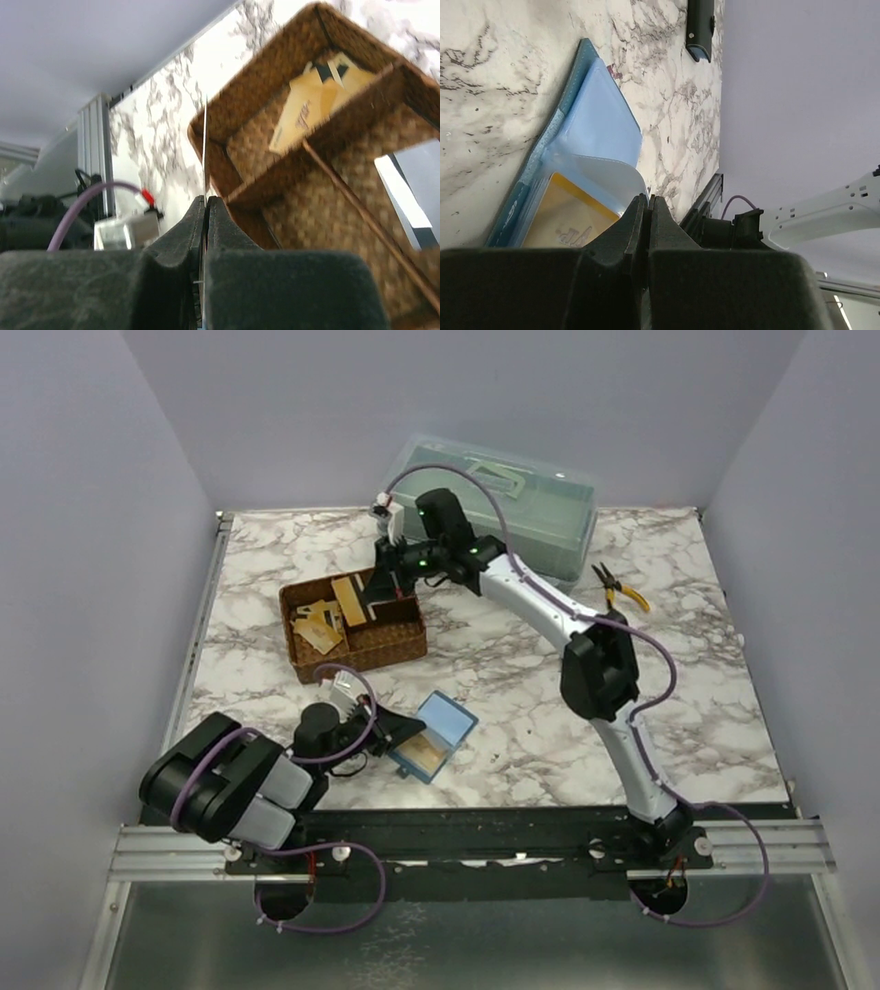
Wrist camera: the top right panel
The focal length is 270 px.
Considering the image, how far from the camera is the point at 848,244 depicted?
744 mm

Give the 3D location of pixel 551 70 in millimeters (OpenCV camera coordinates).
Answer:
(-61, -54, 146)

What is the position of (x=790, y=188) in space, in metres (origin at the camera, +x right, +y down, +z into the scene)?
(0.367, 0.058, 0.765)

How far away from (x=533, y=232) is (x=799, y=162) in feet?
2.461

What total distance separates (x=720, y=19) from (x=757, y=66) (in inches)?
6.19

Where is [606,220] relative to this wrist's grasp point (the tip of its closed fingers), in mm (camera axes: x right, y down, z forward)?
(-32, 17, 39)

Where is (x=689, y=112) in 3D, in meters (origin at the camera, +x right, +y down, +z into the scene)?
(0.044, -0.090, 0.434)

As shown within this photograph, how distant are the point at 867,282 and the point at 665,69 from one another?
2.763 ft

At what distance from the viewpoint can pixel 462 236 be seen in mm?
108

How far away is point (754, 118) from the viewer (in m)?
0.747

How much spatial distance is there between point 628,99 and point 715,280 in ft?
0.717

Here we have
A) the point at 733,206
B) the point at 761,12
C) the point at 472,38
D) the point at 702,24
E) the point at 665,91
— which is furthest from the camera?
the point at 733,206

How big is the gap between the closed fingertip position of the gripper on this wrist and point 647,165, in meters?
0.139

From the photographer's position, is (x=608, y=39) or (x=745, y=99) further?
(x=745, y=99)

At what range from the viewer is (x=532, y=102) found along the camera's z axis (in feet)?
0.447

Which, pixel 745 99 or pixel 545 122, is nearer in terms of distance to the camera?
pixel 545 122

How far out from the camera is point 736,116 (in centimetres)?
76.1

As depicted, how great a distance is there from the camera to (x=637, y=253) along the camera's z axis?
7.6 centimetres

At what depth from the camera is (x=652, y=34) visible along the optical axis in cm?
27.2

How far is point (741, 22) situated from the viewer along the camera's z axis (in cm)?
70.1

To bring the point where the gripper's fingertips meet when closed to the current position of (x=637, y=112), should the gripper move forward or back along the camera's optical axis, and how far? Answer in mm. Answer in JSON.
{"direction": "forward", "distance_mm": 104}

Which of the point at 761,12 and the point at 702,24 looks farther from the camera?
the point at 761,12

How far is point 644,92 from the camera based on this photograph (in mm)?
265

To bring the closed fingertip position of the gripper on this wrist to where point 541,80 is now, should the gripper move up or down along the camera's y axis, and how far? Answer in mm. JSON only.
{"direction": "up", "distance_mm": 65}

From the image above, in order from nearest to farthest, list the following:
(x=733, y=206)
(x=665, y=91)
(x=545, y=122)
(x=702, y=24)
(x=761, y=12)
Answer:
(x=545, y=122)
(x=665, y=91)
(x=702, y=24)
(x=761, y=12)
(x=733, y=206)

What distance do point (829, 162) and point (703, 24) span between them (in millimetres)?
545

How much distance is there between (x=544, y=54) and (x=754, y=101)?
68.6 cm
